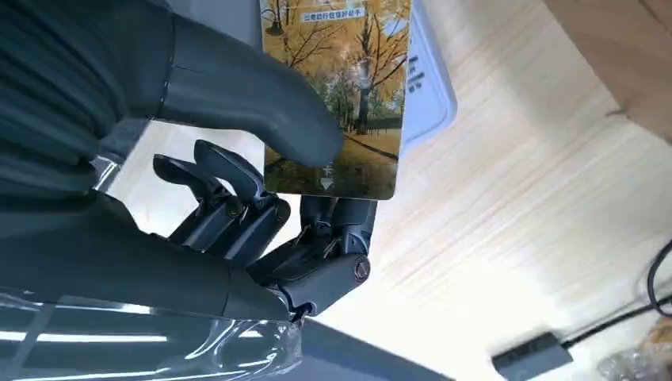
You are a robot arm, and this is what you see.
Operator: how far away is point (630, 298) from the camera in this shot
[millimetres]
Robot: about 330 millimetres
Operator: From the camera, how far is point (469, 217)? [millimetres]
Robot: about 250 millimetres
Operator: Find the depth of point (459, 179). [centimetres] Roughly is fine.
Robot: about 23 centimetres
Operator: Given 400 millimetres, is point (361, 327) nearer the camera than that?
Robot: yes
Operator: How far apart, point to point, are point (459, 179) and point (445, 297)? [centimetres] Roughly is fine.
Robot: about 12 centimetres
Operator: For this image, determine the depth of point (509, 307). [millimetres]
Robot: about 319 millimetres
